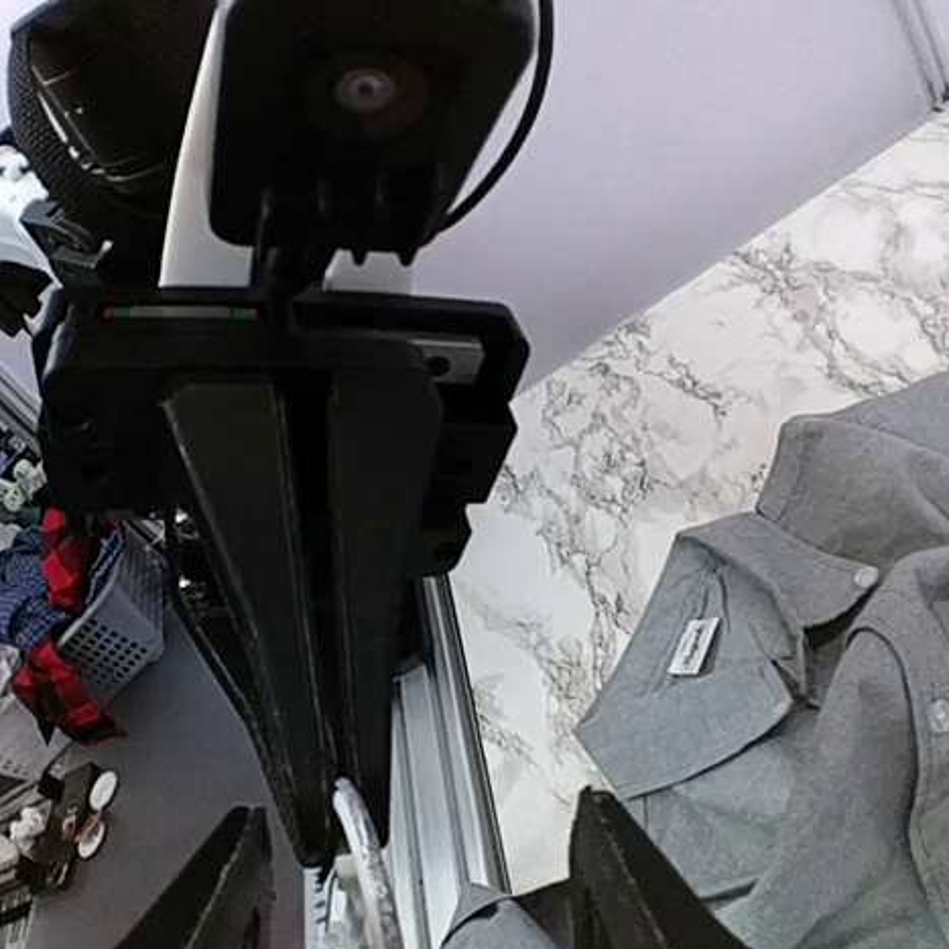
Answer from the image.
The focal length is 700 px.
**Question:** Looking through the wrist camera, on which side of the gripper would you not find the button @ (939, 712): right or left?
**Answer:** left

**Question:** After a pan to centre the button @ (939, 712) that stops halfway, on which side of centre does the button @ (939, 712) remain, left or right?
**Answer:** right

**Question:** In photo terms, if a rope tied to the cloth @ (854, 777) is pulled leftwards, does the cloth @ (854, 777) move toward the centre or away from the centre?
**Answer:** toward the centre

